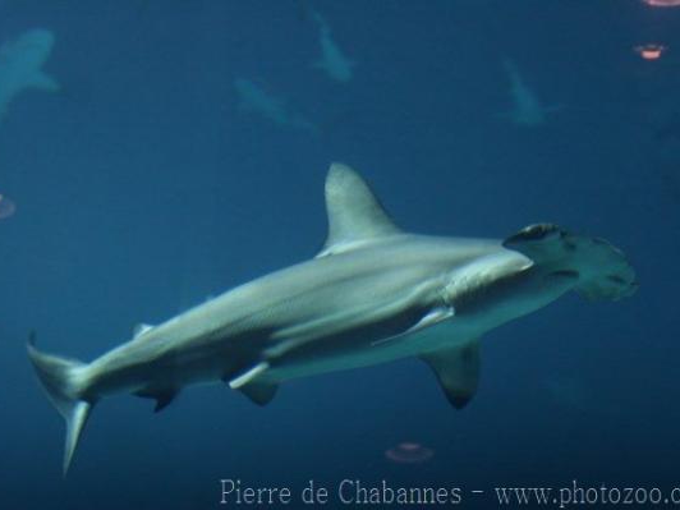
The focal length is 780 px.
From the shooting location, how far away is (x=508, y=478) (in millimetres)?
14337

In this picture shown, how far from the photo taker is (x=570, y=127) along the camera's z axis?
45.1 ft

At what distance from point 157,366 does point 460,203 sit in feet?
38.8

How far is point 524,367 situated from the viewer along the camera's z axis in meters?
18.8

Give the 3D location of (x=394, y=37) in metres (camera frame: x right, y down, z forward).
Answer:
(0.81, -3.24, 11.60)

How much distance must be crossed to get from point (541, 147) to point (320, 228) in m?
4.80

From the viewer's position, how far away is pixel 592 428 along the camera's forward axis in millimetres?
17445

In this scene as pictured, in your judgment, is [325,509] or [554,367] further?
[554,367]

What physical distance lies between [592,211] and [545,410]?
4.68 m

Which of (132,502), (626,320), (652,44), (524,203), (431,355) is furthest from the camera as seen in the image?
(626,320)

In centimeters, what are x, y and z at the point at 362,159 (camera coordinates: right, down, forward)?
(42, -181, 1467)

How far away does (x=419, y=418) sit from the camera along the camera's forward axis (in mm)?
16918

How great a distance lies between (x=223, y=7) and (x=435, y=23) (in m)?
3.07

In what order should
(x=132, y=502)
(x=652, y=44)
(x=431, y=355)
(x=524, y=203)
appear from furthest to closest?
(x=524, y=203), (x=132, y=502), (x=652, y=44), (x=431, y=355)

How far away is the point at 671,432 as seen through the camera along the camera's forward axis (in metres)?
18.4

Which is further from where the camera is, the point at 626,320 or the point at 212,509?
the point at 626,320

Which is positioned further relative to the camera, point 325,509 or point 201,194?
point 201,194

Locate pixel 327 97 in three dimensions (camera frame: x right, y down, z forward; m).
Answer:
(-0.21, -2.67, 13.20)

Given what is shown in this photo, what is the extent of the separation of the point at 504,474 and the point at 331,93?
774 cm

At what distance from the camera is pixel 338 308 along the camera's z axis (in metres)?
4.99

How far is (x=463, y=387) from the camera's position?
5.57 m

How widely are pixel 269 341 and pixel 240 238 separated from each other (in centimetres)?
1212

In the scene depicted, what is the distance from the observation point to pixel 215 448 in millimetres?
16571
